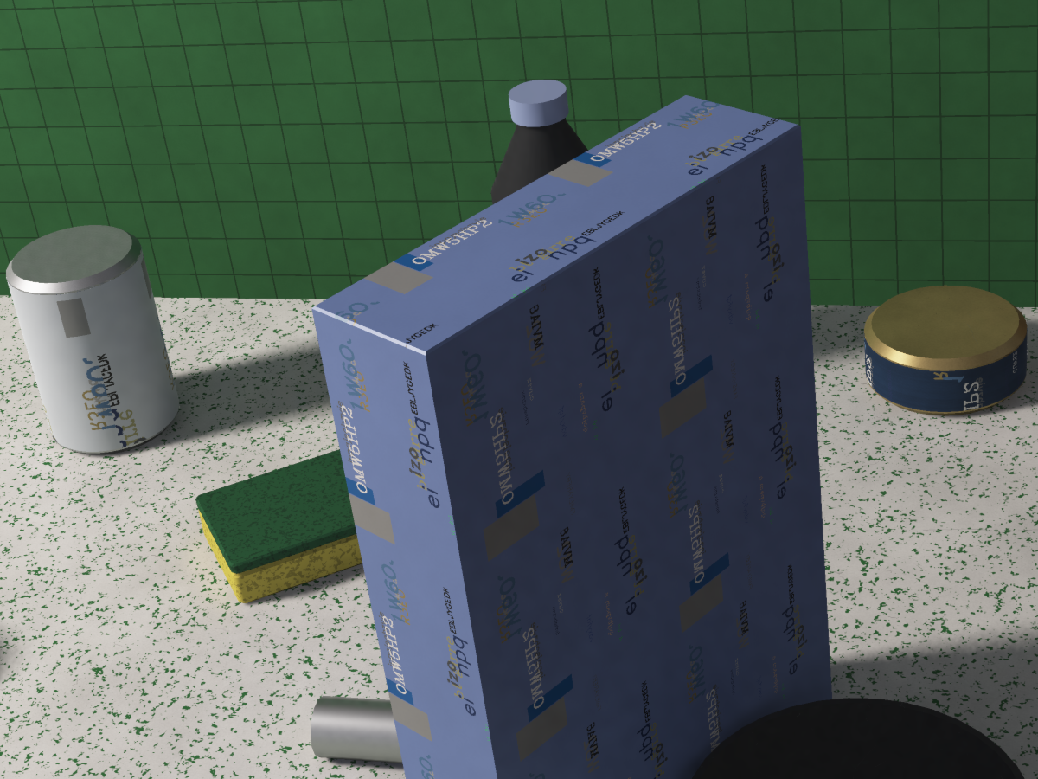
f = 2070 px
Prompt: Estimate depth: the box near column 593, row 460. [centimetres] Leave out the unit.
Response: 71.7

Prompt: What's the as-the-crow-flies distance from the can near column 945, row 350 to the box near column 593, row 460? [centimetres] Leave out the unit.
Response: 40.8

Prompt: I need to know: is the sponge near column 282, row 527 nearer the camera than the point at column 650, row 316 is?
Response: no

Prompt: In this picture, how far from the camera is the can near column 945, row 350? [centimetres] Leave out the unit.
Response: 107.3

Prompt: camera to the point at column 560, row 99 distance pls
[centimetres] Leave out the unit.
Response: 105.7

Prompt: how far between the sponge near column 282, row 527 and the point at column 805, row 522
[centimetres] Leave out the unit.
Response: 30.5

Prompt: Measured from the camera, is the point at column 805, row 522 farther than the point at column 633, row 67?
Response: no

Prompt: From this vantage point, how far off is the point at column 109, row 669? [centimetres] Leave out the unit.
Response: 98.7

